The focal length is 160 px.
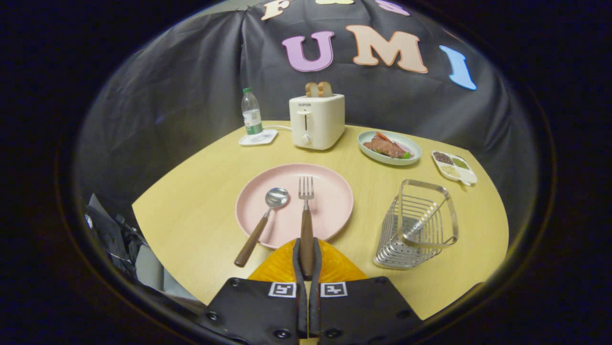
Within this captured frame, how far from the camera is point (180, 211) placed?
270mm

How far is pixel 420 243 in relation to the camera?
10.3 cm

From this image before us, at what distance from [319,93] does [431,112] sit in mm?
538

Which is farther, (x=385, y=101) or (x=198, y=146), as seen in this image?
(x=198, y=146)

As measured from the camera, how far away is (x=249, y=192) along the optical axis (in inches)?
11.58

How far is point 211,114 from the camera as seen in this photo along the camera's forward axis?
0.721 m

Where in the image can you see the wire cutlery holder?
(417, 225)

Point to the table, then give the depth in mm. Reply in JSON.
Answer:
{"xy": [191, 211], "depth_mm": 273}

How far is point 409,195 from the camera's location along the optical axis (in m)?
0.275

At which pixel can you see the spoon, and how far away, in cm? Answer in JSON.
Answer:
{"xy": [261, 223], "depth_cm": 22.0}

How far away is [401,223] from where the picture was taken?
0.125 m

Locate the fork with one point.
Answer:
(306, 215)

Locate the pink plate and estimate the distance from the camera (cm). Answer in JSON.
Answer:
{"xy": [330, 191], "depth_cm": 30.2}

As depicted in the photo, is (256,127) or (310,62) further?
(310,62)

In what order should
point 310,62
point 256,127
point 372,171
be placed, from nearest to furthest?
point 372,171, point 256,127, point 310,62

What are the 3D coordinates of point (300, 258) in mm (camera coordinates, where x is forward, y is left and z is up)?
(112, 7, -73)

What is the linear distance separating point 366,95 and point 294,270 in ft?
2.517

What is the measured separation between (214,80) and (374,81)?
0.860 meters

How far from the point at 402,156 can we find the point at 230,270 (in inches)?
17.47

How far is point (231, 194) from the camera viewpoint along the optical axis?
1.043 feet

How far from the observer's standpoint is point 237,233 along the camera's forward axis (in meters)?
0.235

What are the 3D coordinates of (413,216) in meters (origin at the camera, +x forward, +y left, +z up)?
(0.220, -0.179, -0.075)
